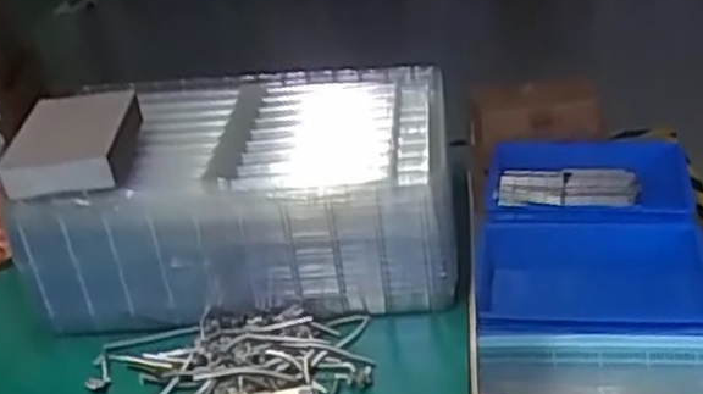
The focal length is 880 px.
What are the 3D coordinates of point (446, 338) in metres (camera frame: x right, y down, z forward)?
(0.060, 0.090, 0.564)

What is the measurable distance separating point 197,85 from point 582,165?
1.355 meters

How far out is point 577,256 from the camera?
1586 millimetres

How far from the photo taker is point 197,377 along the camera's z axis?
529 millimetres

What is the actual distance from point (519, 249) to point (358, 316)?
1.066 metres

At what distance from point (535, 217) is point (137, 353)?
118.3 centimetres

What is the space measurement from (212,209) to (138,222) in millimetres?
46

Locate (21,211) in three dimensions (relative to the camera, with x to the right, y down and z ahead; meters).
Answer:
(-0.198, 0.009, 0.536)

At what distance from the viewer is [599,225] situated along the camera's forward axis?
5.275 ft

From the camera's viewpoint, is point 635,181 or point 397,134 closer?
point 397,134

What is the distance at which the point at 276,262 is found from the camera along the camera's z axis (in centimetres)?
55.1

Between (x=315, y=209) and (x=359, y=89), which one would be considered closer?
(x=315, y=209)

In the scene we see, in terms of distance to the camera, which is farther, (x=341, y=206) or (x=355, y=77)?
(x=355, y=77)

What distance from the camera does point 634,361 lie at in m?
0.906

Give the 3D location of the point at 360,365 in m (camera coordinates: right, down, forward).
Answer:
(0.005, 0.098, 0.519)

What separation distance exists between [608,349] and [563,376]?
6.2cm

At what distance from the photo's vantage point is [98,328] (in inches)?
22.93

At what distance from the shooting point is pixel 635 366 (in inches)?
35.45

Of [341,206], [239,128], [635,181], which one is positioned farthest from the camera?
[635,181]

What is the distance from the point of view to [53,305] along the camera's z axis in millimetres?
572

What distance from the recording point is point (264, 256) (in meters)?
0.547

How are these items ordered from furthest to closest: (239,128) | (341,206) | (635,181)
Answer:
(635,181) → (239,128) → (341,206)

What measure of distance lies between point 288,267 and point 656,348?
1.675 feet
